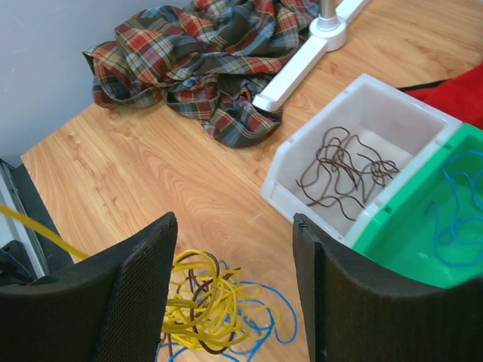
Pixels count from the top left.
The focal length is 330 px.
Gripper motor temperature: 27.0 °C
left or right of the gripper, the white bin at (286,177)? Right.
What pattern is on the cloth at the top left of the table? Plaid
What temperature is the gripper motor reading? 27.0 °C
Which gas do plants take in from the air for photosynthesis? Carbon dioxide
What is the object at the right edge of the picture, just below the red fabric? It is a green plastic bin.
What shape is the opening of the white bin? Roughly rectangular
